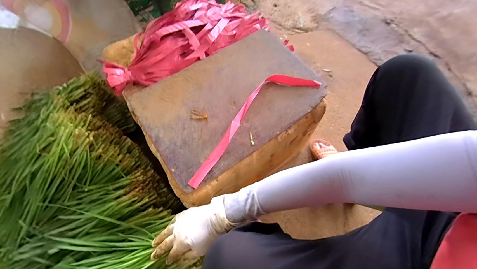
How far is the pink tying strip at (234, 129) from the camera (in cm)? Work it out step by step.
Edges: (188, 183), (314, 80)
Physical size ≈ 37.7 cm
Size in pixels = √((314 − 188)² + (183 − 80)²) = 163 px
Focal length ≈ 200 px
Depth = focal length × physical size / size in pixels = 200 × 37.7 / 163 = 46.3 cm
